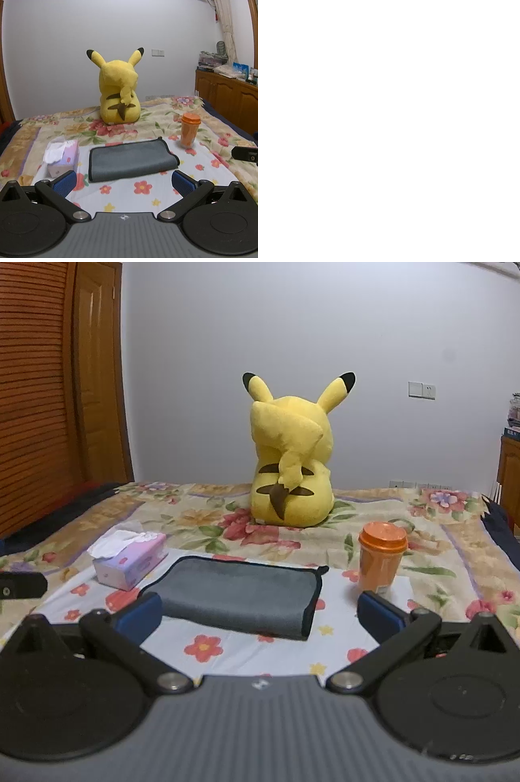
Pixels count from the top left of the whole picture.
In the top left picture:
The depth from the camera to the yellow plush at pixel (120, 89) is 30.6 in.
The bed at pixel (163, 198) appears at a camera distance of 14.6 in.
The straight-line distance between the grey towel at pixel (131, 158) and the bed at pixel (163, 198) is 7.6 in.
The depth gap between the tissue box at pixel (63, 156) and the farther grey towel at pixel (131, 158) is 2.7 in.
